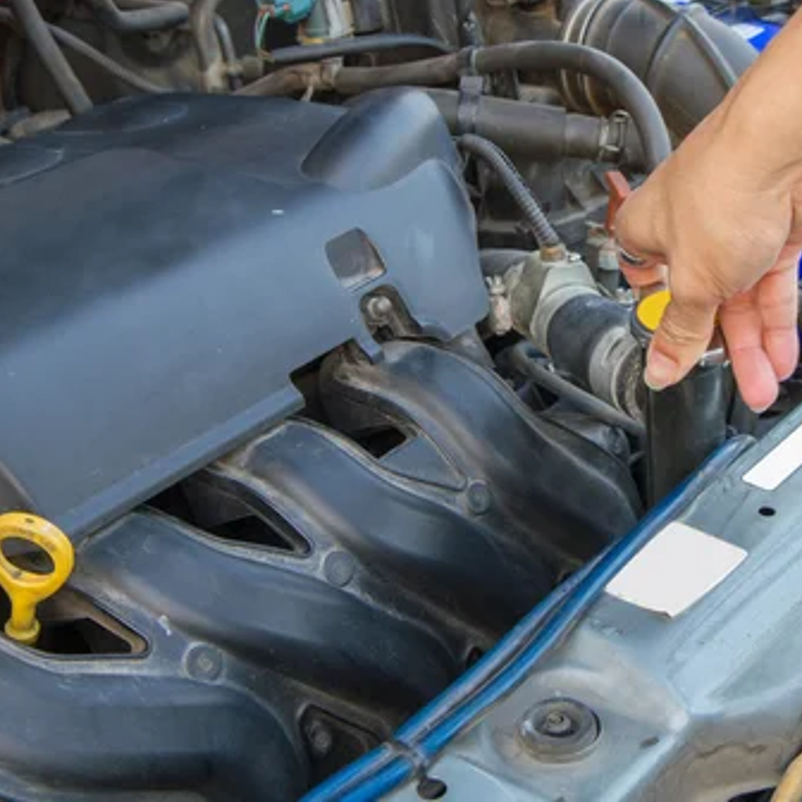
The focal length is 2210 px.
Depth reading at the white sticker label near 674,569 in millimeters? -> 1047
